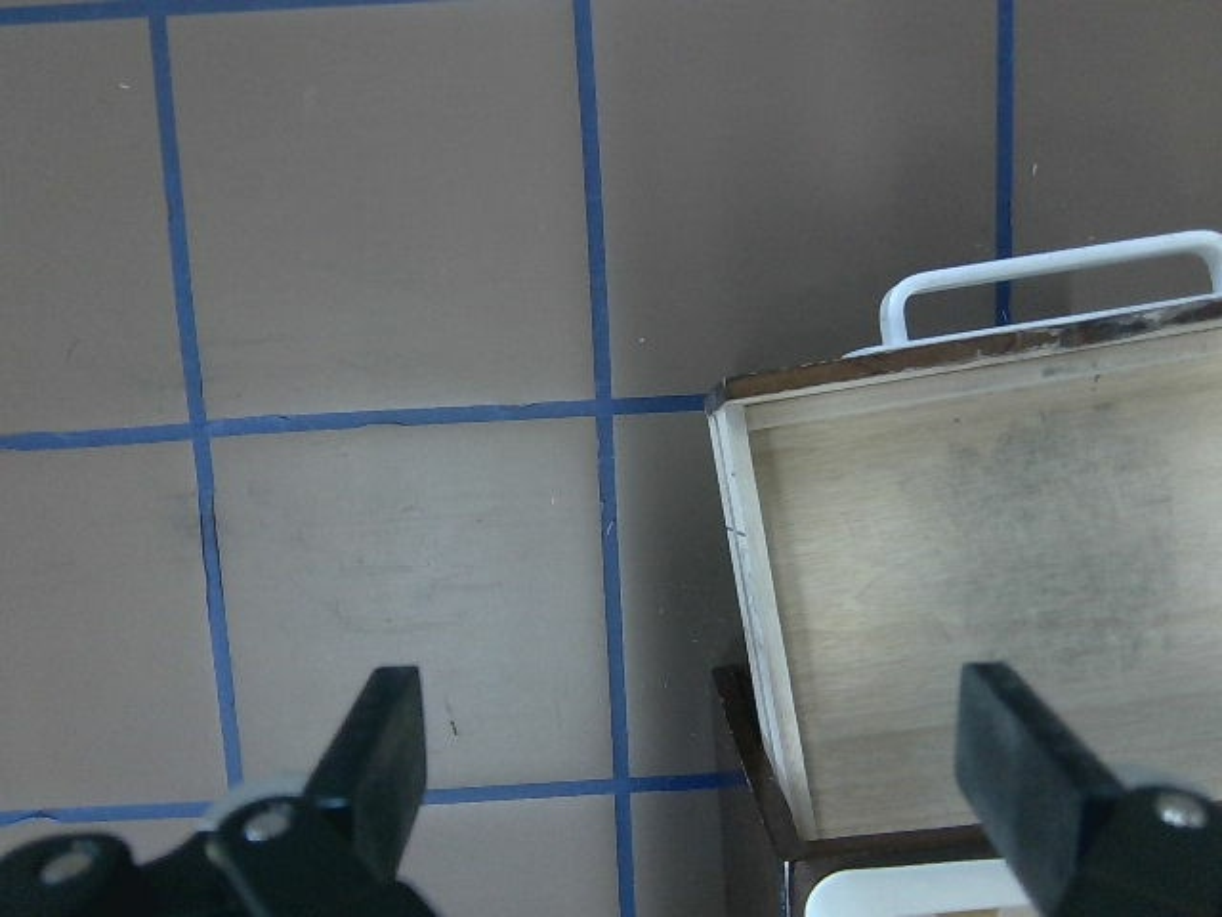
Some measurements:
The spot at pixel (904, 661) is five inches above the work surface.
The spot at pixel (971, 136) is zero inches above the work surface.
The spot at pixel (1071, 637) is five inches above the work surface.
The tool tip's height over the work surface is fifteen inches.
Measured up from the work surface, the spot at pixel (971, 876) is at nine inches.
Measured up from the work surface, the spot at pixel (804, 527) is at four inches.
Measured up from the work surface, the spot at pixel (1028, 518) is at four inches.
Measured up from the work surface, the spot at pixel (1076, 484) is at four inches.
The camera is twenty-one inches above the work surface.
